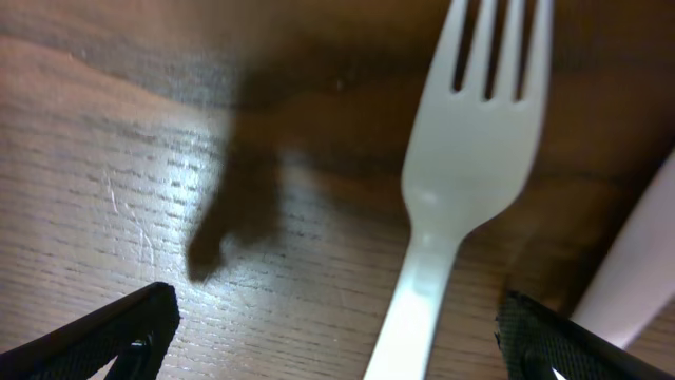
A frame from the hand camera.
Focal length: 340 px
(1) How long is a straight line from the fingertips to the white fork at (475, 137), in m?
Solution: approximately 0.059 m
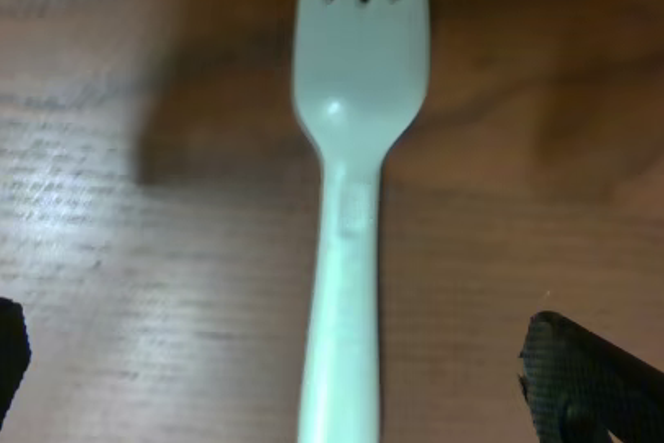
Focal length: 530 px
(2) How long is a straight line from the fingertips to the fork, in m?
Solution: approximately 0.059 m
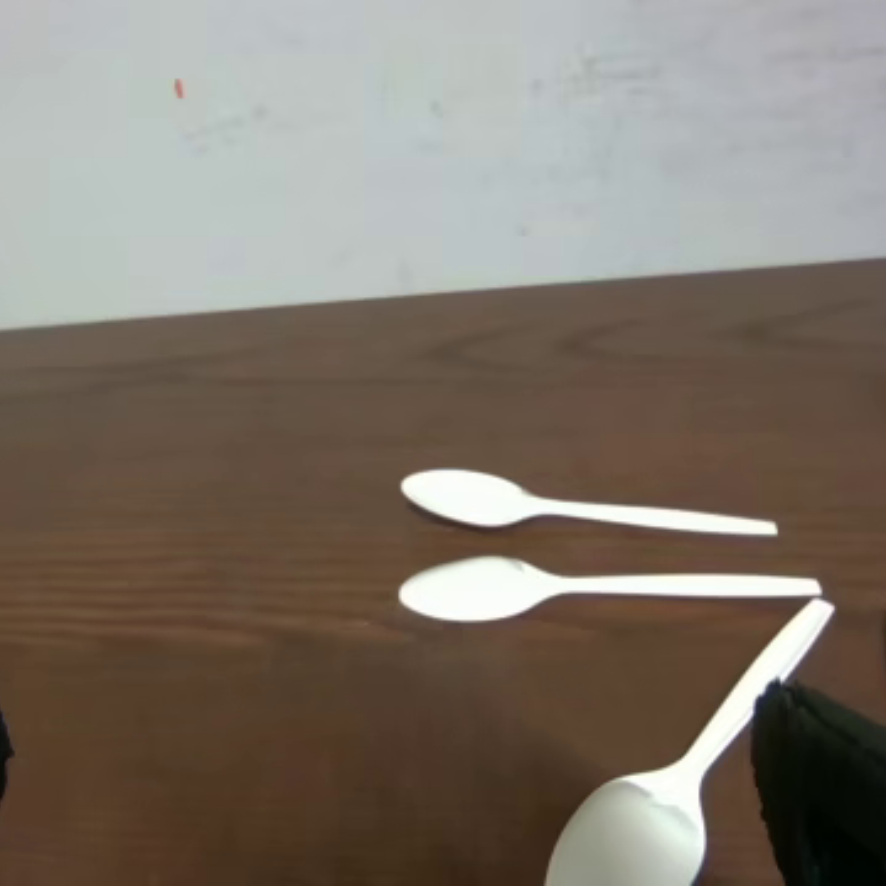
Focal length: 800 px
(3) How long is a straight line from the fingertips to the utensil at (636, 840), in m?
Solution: approximately 0.188 m
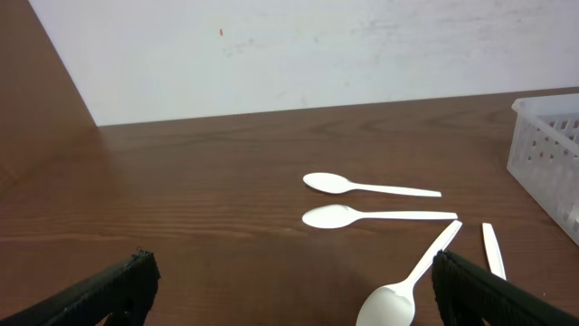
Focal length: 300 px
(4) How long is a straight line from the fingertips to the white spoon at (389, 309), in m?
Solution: approximately 0.188 m
